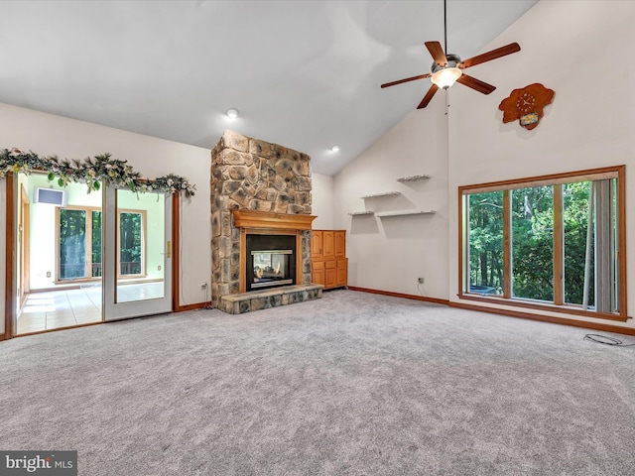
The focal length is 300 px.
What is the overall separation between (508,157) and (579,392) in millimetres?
3487

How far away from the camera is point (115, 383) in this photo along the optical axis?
2445 millimetres

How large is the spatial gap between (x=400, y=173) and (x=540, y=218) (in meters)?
2.57

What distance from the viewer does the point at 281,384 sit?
2410mm

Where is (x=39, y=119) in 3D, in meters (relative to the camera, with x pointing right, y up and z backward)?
(-3.48, 1.48, -3.77)

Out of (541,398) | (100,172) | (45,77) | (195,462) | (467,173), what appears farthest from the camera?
(467,173)

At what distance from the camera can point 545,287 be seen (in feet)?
14.8

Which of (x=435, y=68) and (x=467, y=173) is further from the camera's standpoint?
(x=467, y=173)

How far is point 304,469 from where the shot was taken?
1518 millimetres

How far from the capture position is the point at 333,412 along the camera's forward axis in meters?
2.01

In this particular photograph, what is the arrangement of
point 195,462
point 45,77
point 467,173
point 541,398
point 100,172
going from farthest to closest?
1. point 467,173
2. point 100,172
3. point 45,77
4. point 541,398
5. point 195,462

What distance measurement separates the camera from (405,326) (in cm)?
401

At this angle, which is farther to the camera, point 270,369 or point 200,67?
point 200,67

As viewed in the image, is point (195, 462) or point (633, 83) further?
point (633, 83)

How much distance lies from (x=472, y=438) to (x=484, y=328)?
99.0 inches

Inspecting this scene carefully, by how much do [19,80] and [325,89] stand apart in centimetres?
375

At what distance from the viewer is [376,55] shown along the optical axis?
439cm

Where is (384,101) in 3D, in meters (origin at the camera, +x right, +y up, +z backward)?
(1.20, 2.44, -5.40)

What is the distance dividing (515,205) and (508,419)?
3834 millimetres

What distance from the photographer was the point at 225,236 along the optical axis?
16.7 ft

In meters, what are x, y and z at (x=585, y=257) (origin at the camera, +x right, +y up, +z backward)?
(3.66, -0.26, -4.11)

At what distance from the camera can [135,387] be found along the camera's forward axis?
2.37 meters

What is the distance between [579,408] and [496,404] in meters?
0.54
